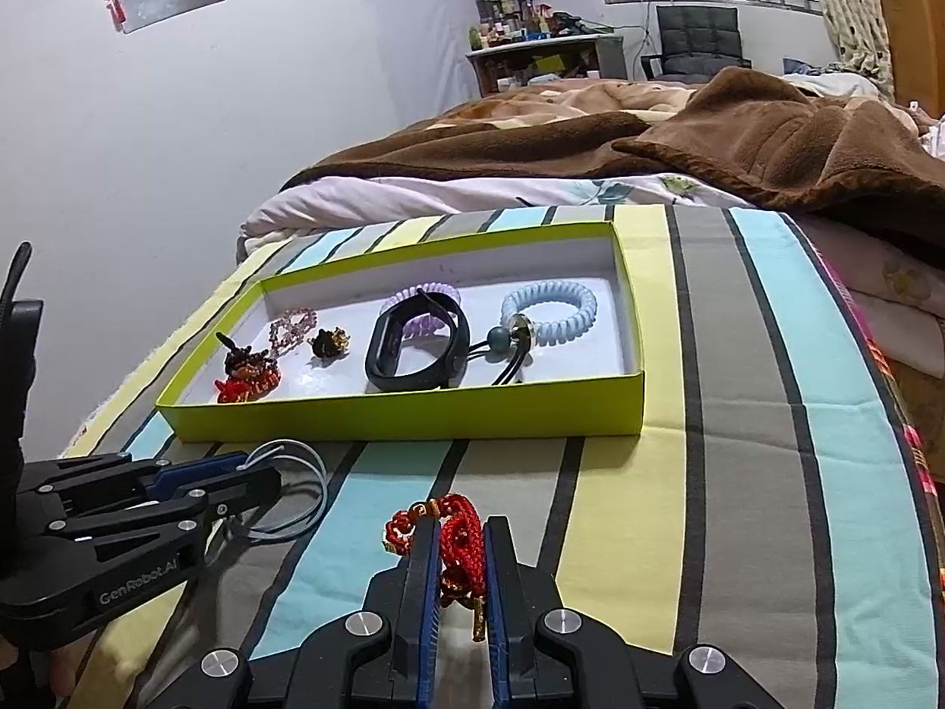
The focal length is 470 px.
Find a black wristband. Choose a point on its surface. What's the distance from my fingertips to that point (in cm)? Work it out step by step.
Where the fingertips would meet: at (460, 544), depth ≈ 12.9 cm
Black wristband: at (445, 370), depth ≈ 23.1 cm
Forward = object depth − fingertip depth = 23.1 − 12.9 = 10.2 cm
Right of the fingertips ≈ -0.7 cm
Down from the fingertips ≈ -5.9 cm
Total distance = √(forward² + right² + down²) = √(10.2² + (-0.7)² + (-5.9)²) = 11.8 cm
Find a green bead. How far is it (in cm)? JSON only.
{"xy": [499, 339], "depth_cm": 24.1}
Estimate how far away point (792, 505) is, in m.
0.14
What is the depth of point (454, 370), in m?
0.23
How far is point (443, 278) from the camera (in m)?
0.32
